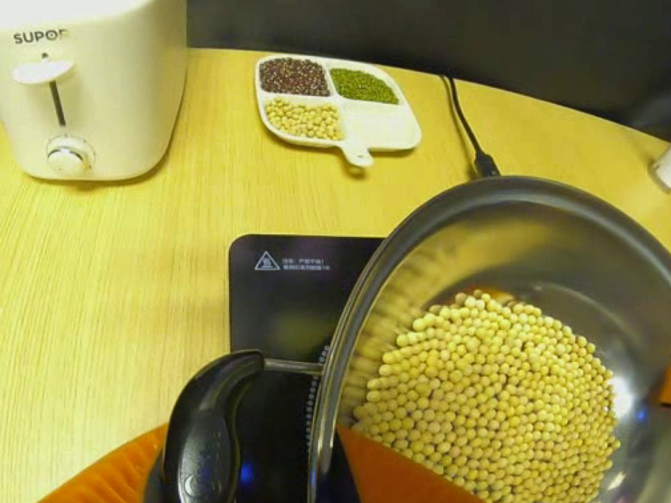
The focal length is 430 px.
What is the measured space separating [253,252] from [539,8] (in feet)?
1.582

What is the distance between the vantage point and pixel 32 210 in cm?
25.3

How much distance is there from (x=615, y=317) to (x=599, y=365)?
35mm

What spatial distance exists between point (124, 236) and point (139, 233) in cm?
1.1

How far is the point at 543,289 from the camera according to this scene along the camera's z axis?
23.0 centimetres

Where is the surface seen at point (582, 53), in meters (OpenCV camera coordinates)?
(0.363, -0.303, 0.462)

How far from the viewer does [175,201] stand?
0.958 ft

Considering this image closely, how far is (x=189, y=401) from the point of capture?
0.364 feet

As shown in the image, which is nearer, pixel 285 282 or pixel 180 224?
pixel 285 282

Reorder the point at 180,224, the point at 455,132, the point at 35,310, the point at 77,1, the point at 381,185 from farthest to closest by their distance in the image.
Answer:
1. the point at 455,132
2. the point at 381,185
3. the point at 180,224
4. the point at 35,310
5. the point at 77,1

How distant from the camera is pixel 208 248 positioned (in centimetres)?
27.6

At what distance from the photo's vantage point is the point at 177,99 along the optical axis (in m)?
0.321

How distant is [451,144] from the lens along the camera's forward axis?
42.6 centimetres

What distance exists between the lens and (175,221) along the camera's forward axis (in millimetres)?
282

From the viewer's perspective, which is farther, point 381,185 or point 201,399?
point 381,185

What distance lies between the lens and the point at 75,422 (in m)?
0.185

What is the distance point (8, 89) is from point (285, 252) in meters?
0.208

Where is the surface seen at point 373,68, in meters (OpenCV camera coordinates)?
(0.051, -0.232, 0.439)

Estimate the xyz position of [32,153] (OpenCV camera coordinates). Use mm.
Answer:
(-207, -79, 234)

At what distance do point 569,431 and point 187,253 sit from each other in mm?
269

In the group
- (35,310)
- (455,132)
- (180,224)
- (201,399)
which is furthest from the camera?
(455,132)

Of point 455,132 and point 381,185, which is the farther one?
point 455,132

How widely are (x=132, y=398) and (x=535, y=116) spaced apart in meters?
0.598
